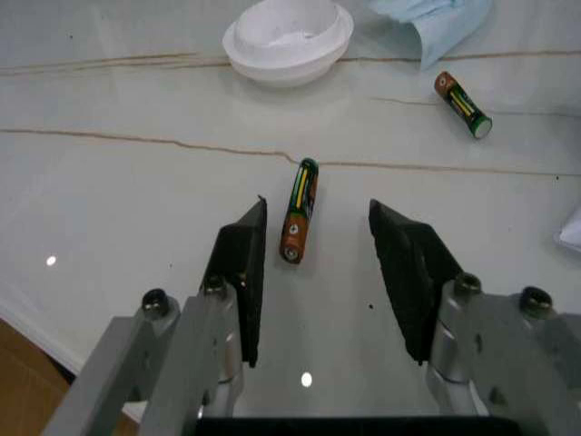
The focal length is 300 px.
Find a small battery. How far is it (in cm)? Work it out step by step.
Position in the image: (299, 211)
Opposite edges: (287, 208), (311, 213)
Span in the image = √((311 − 287)² + (213 − 208)²) = 25 px
True span ≈ 1.1 cm
Depth = focal length × true span ÷ span in the image = 300 × 1.1 ÷ 25 = 13.2 cm
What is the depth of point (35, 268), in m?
0.136
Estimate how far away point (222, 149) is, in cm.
17.0
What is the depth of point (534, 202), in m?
0.127
